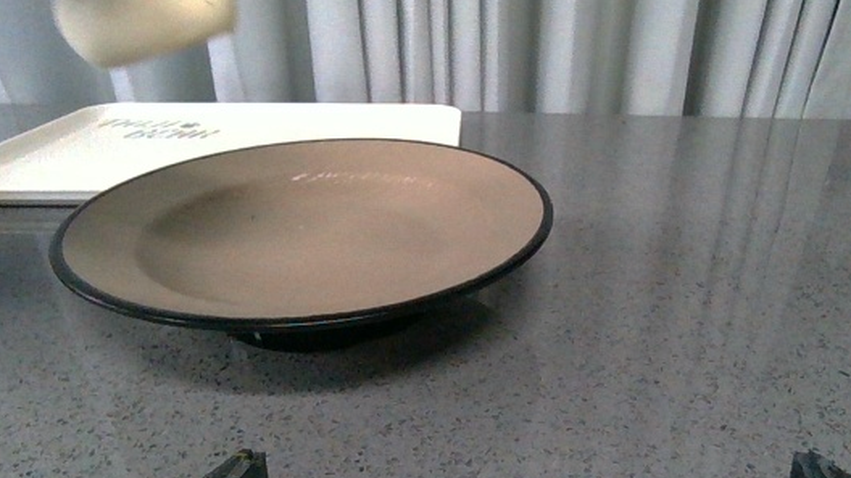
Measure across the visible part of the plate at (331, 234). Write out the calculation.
Actual span ≈ 21.2 cm
Opposite edges: (50, 255), (551, 218)
Span in pixels = √((551 - 50)² + (255 - 218)²) = 502 px
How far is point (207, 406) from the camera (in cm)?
25.1
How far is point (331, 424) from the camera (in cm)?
24.2
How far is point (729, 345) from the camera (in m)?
0.291
